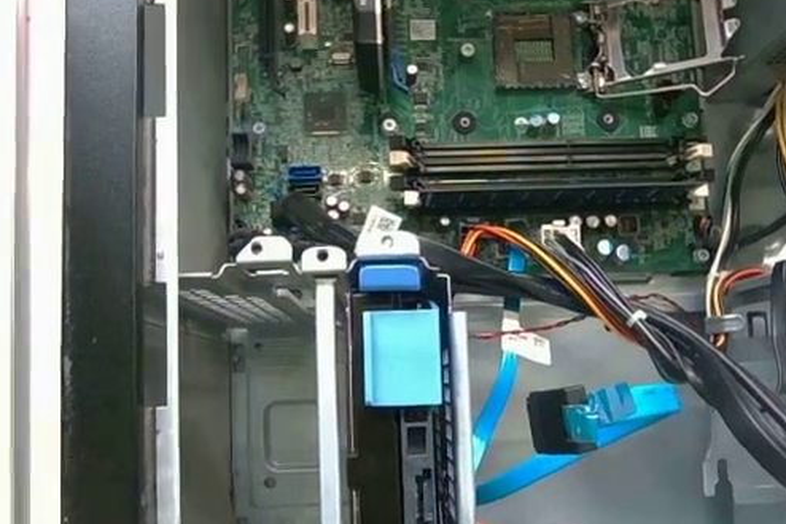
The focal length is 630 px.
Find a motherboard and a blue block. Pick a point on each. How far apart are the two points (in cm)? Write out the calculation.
Motherboard: pixel (452, 85), depth ≈ 32.7 cm
Blue block: pixel (401, 375), depth ≈ 17.3 cm
Offset in the image plane ≈ 14.1 cm
Depth offset = 32.7 - 17.3 = 15.4 cm
Distance = √(offset in the image plane² + depth offset²) = √(14.1² + 15.4²) = 20.9 cm
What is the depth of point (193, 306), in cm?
23.5
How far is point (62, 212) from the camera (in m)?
0.157
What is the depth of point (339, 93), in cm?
32.4
